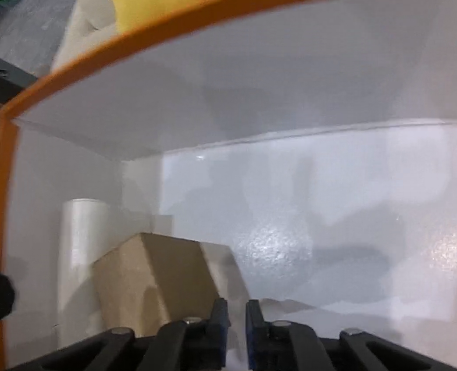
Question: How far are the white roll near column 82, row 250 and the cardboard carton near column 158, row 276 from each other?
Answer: Roughly 50 mm.

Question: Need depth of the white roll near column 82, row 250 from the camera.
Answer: Roughly 162 mm.

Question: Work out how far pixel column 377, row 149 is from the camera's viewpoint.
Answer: Roughly 158 mm.

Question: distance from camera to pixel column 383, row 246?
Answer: Roughly 148 mm.

